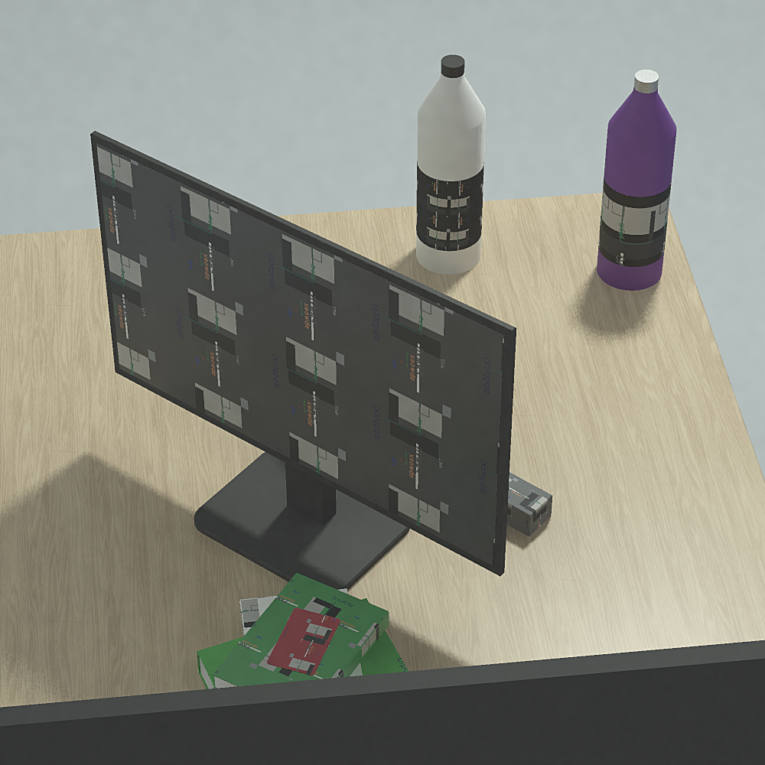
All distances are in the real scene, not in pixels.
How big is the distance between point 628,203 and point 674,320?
169 millimetres

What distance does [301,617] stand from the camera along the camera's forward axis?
2.457 metres

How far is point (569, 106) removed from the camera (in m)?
4.810

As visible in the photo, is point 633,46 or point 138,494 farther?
point 633,46

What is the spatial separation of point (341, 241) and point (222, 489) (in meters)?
0.518

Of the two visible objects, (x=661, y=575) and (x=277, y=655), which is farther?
(x=661, y=575)

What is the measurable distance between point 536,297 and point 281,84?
1996mm

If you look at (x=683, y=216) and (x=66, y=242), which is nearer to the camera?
(x=66, y=242)

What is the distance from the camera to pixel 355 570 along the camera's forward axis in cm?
260.8

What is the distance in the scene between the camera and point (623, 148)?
2868mm

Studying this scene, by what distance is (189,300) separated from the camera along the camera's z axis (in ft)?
8.422

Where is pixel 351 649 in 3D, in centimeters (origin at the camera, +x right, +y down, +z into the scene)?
(-3.3, 28.6, 242.4)

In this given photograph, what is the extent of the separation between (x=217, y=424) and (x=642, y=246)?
2.138ft

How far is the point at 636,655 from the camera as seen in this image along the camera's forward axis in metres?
1.876

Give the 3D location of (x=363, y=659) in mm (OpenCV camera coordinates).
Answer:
(-21, 304, 2471)

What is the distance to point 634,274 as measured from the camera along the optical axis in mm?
2992

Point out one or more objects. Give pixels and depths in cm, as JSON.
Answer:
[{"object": "card", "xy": [304, 641], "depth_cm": 243.1}]

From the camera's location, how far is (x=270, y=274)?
244.7 centimetres
